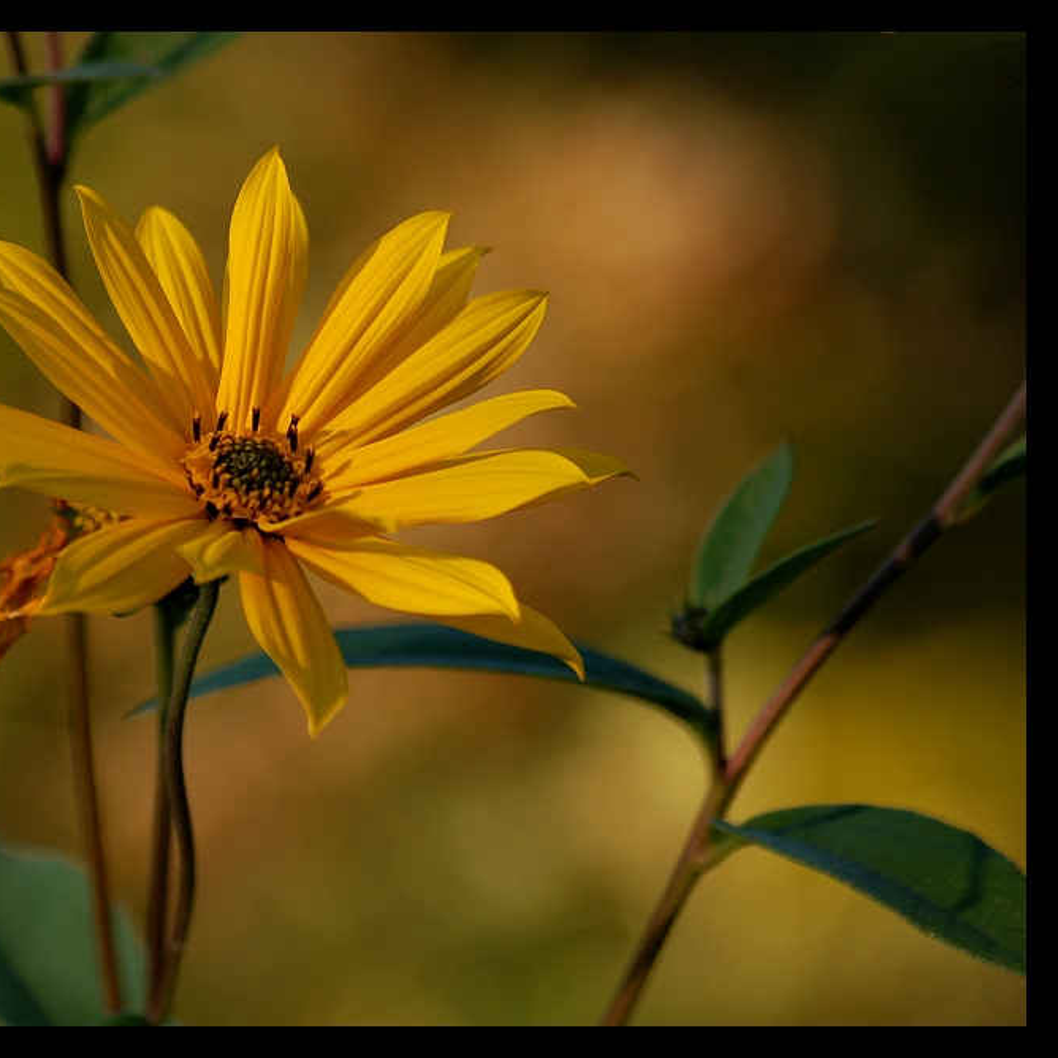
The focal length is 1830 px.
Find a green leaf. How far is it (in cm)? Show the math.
Location: (469, 658)
Edge pixels: (141, 705), (702, 705)
Apparent span = 702 − 141 = 561 px
True span ≈ 6.0 cm
Depth = focal length × true span / apparent span = 1830 × 6.0 / 561 = 19.6 cm
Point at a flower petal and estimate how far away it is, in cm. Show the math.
Location: (258, 289)
Edge pixels: (239, 425), (274, 149)
Apparent span = √((274 − 239)² + (425 − 149)²) = 278 px
True span ≈ 2.8 cm
Depth = focal length × true span / apparent span = 1830 × 2.8 / 278 = 18.4 cm
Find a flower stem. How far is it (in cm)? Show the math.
Location: (76, 626)
Edge pixels: (53, 40), (108, 1006)
Apparent span = √((108 − 53)² + (1006 − 40)²) = 968 px
True span ≈ 10.7 cm
Depth = focal length × true span / apparent span = 1830 × 10.7 / 968 = 20.2 cm
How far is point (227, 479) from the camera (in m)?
0.177
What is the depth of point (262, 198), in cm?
18.3
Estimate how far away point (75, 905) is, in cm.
23.7
